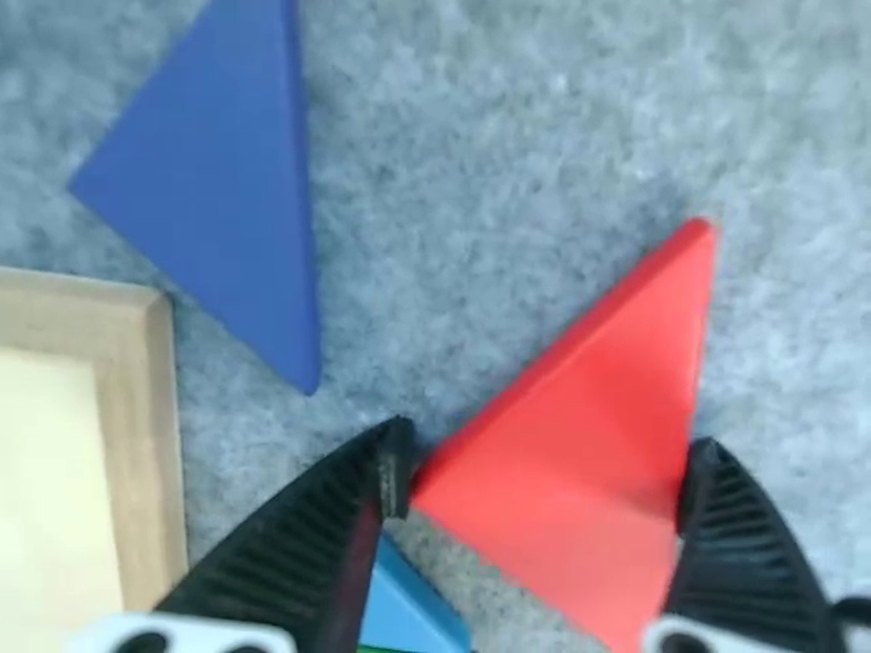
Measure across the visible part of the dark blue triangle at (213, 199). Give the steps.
Actual size ≈ 3.1 cm
Edge pixels: (91, 207), (307, 193)
Apparent size = sqrt((307 - 91)^2 + (207 - 193)^2) = 216 px
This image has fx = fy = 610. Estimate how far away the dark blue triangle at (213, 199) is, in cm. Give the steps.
Distance = focal length * actual size / apparent size = 610 * 3.1 / 216 = 8.8 cm
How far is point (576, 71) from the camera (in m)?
0.087
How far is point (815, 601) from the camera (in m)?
0.077
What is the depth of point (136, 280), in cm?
10.3
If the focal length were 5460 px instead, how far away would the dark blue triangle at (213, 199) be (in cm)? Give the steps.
Distance = focal length * actual size / apparent size = 5460 * 3.1 / 216 = 78.4 cm
